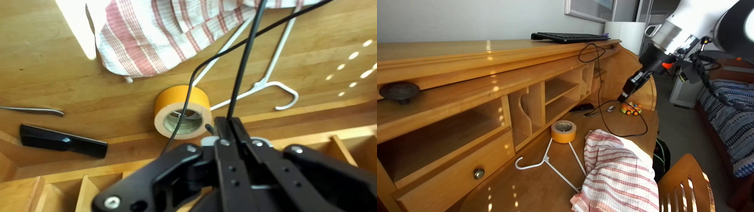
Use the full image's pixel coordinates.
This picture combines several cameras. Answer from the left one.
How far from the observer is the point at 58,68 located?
0.432m

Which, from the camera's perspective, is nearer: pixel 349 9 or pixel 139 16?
pixel 139 16

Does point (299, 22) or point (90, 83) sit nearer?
point (299, 22)

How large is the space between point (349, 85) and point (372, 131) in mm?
119

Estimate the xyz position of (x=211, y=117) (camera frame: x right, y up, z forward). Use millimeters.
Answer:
(47, -24, 486)

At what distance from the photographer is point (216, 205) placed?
3.39 inches

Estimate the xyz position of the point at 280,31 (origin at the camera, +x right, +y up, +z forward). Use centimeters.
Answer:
(15.7, 12.8, 41.5)

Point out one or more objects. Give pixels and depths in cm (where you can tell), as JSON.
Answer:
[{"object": "spoon", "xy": [25, 110], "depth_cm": 49.0}, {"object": "hanger", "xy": [260, 85]}, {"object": "cable", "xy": [247, 52]}, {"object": "striped towel", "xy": [155, 33], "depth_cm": 35.7}, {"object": "tape", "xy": [171, 99], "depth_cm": 45.7}]

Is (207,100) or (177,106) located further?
(207,100)

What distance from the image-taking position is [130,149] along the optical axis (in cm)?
58.9

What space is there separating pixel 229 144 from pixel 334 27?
0.402 m

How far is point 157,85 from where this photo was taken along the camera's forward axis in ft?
1.578

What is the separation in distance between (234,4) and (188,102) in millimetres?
191

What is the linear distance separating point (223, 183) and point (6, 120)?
0.594m

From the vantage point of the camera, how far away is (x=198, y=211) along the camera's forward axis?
0.275 feet

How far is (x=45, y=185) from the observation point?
426 millimetres

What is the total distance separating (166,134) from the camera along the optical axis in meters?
0.515

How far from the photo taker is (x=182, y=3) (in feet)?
1.004
